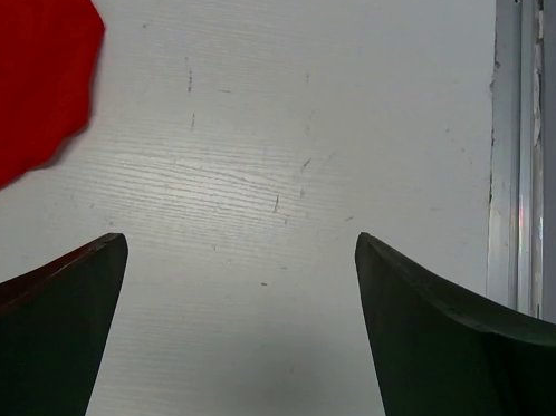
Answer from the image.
**Find the distance between the point at (213, 118) and the camera. Answer in cm. Tell me briefly.**
Roughly 38.6 cm.

**what depth is the point at (496, 378) at
Answer in cm. Tell me briefly.**
I'd estimate 6.6 cm.

**The point at (277, 250): more than 20 cm from the lens or not?**
yes

**Out of the point at (439, 173) and the point at (61, 373), which one is the farther away? Tell me briefly.**
Farther: the point at (439, 173)

**Compute the depth of the point at (544, 200) in camera coordinates. Answer in cm. Tell me briefly.**
Roughly 42.2 cm.

**Tell me the distance between the point at (439, 173) and the point at (61, 373). Answer in cm. Tell me briefly.**
Roughly 36.0 cm in a straight line.

**Tell me how far into the scene the point at (142, 8) sits, measured from the camera. Answer in cm. Tell me briefly.**
The camera is 39.3 cm from the point at (142, 8).

**Next, the distance between the point at (277, 250) and the point at (213, 118). Answer in cm. Tell me briefly.**
Roughly 12.9 cm in a straight line.

